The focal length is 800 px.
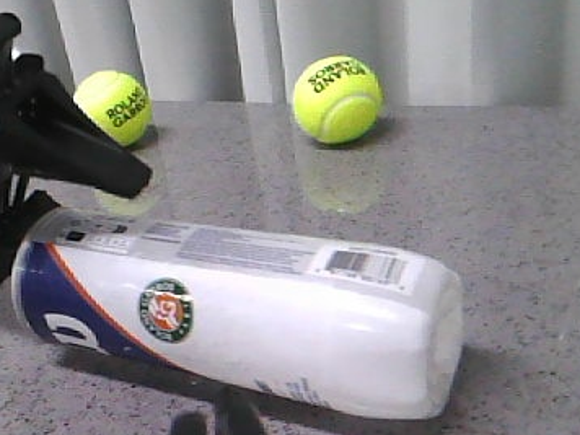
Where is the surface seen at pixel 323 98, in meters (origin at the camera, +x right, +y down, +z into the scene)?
(0.024, -0.089, 0.614)

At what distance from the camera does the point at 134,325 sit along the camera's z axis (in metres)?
0.35

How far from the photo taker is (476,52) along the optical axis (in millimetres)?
671

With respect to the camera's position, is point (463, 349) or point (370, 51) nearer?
point (463, 349)

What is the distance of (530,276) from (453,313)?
131mm

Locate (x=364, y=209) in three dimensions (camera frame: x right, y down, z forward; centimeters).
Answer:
(4.9, -0.5, 54.1)

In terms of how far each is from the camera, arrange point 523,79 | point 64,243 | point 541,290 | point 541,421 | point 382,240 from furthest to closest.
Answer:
point 523,79 → point 382,240 → point 541,290 → point 64,243 → point 541,421

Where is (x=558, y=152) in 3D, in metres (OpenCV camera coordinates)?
(0.184, -0.045, 0.587)

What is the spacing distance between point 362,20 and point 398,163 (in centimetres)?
17.1

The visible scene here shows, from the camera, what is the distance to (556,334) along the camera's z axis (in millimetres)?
397

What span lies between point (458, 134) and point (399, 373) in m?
0.37

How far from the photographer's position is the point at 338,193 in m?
0.57

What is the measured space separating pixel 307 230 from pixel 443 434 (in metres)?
0.21

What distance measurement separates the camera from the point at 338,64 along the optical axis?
62.8cm

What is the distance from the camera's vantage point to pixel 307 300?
316mm

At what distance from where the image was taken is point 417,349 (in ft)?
0.98

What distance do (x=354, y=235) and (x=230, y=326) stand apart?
0.648 ft

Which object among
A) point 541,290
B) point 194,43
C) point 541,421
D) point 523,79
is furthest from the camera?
point 194,43

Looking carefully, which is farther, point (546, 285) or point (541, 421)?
point (546, 285)

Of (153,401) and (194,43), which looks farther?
(194,43)

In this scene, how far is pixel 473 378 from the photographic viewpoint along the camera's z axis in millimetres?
374

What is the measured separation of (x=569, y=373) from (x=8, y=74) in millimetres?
282

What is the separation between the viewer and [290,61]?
0.74 metres
